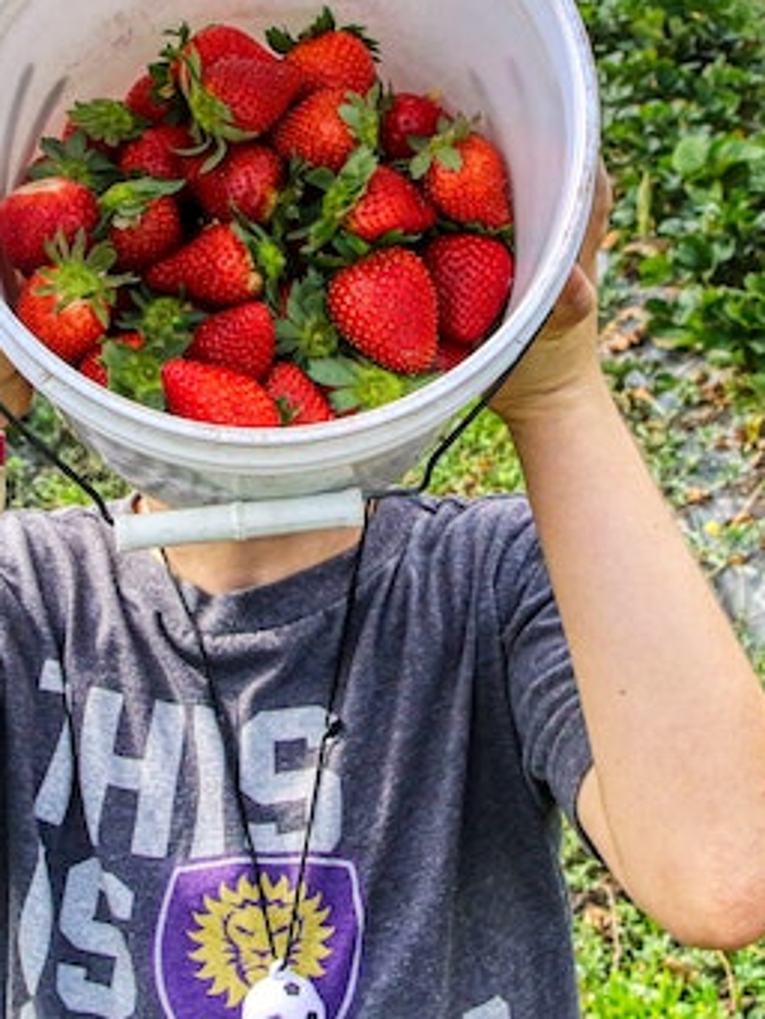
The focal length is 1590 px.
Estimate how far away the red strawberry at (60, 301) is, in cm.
113.7
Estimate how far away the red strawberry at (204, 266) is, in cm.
120.2
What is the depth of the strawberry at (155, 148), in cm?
127.6
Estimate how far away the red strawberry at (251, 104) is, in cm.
124.4
